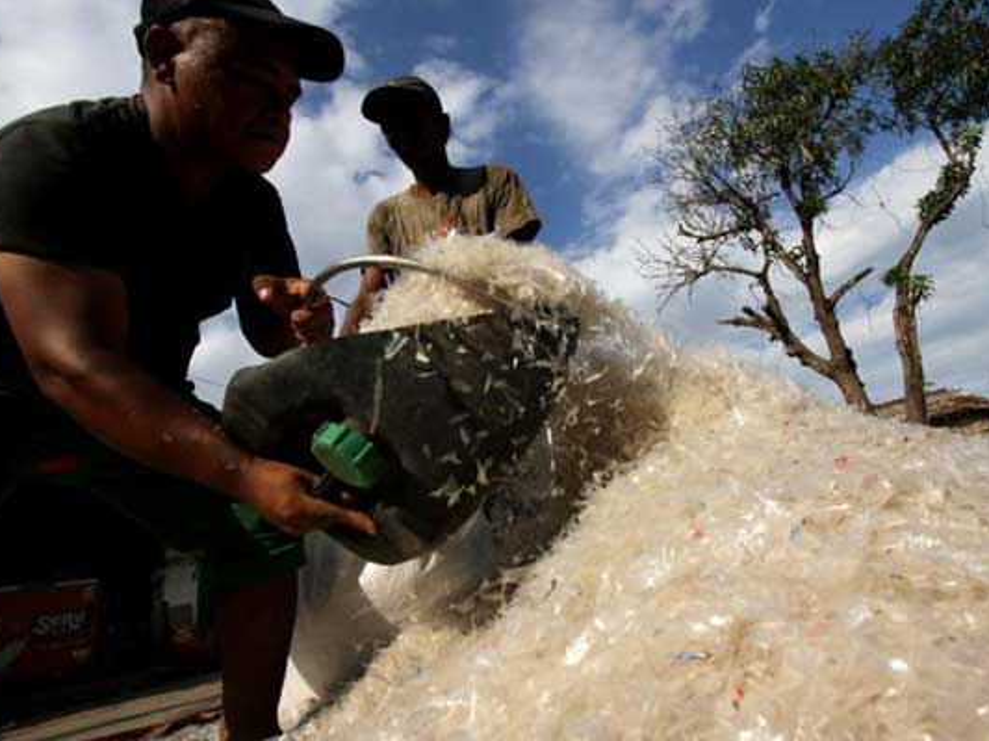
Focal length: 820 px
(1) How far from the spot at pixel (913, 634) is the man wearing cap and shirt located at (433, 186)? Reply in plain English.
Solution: Straight-line distance, the man wearing cap and shirt located at (433, 186) to the spot at pixel (913, 634): 2.129 m.
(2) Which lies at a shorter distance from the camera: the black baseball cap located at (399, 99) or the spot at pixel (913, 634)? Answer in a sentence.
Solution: Of the black baseball cap located at (399, 99) and the spot at pixel (913, 634), the one in front from the camera's view is the spot at pixel (913, 634).
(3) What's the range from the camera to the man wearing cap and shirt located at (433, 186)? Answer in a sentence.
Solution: The distance between the lens and the man wearing cap and shirt located at (433, 186) is 2.497 m.
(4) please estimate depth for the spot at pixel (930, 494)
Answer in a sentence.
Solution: From the lens, the spot at pixel (930, 494) is about 0.743 m away.
